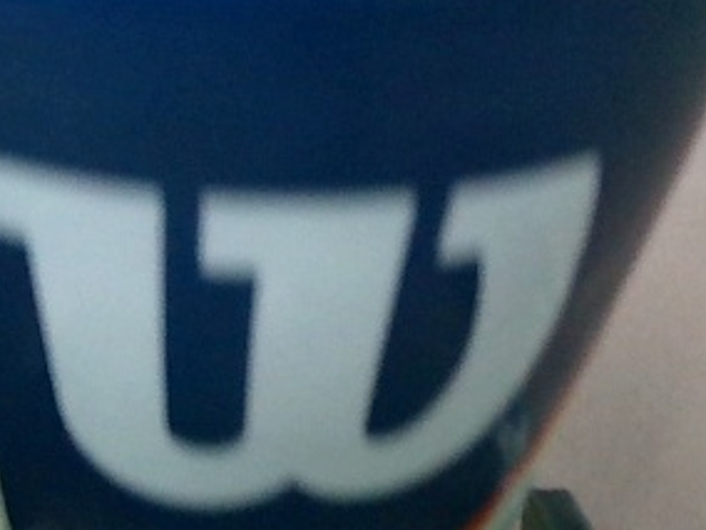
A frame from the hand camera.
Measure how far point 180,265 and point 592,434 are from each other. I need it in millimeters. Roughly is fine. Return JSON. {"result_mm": 210}
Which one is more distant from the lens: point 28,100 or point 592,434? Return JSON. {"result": "point 592,434"}
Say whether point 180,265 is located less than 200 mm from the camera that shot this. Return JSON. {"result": true}
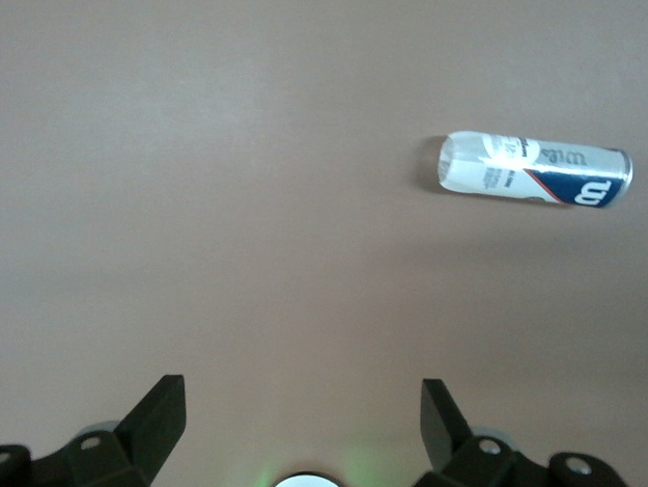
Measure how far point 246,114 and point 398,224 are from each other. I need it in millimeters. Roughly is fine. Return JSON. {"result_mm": 257}
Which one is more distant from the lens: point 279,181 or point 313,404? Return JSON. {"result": "point 313,404"}
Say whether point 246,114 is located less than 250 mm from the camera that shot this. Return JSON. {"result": false}
